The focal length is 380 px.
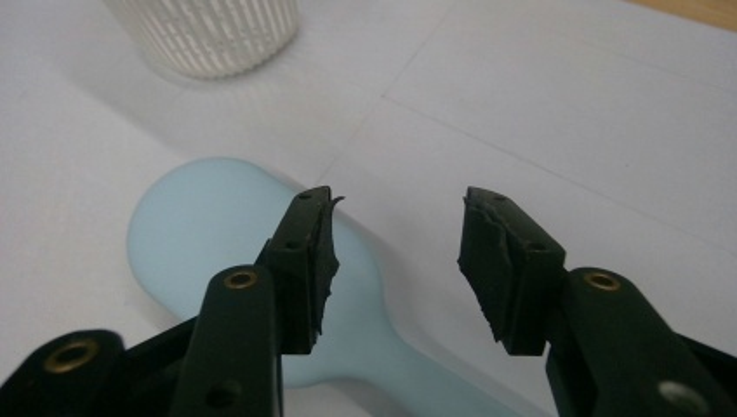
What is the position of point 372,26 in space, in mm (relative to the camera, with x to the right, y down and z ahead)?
(4, -127, 260)

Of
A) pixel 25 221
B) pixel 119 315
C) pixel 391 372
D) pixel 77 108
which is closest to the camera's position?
pixel 391 372

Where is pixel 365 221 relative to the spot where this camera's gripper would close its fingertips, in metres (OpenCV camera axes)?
(-0.010, -0.002, 0.089)

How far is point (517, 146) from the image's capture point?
0.213 meters

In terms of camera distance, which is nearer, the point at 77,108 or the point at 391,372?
the point at 391,372

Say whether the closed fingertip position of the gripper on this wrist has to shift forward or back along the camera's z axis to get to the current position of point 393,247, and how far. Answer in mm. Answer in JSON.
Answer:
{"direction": "forward", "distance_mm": 82}

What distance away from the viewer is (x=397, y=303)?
18.3 centimetres

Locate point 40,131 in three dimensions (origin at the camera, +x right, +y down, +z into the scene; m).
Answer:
(-0.209, -0.050, 0.240)

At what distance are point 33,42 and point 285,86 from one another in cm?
19.8

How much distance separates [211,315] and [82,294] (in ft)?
0.596

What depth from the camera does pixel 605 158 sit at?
20.6 cm

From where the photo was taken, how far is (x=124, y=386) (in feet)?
0.192

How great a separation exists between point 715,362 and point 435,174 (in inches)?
6.16

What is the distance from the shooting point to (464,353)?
6.76 inches

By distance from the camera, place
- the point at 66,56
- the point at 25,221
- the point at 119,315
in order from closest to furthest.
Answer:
the point at 119,315
the point at 25,221
the point at 66,56

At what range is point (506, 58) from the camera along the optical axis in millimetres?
241

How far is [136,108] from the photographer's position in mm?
243

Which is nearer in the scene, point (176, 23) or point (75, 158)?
point (176, 23)

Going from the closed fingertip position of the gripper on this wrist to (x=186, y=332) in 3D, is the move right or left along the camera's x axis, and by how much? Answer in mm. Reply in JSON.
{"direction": "left", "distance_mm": 42}

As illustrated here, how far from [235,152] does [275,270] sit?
0.544 ft

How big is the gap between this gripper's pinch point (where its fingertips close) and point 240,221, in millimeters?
75

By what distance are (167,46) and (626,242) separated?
273mm

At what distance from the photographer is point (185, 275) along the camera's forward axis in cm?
15.0

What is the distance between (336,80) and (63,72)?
0.633 feet

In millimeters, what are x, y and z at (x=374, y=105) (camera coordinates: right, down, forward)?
(5, -64, 232)

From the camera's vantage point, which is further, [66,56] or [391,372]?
[66,56]

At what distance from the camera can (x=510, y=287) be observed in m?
0.079
